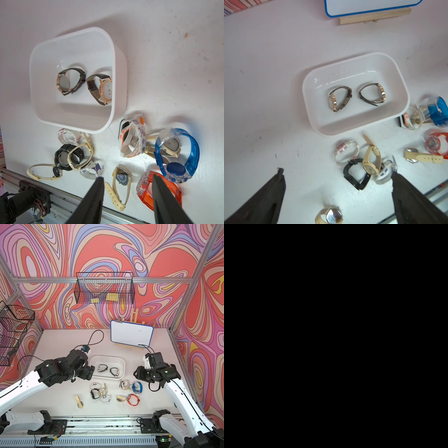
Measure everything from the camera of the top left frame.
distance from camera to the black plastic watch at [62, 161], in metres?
Roughly 0.355 metres.

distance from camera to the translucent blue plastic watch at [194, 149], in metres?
Roughly 0.182 metres.

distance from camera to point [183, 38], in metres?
Roughly 0.187 metres.

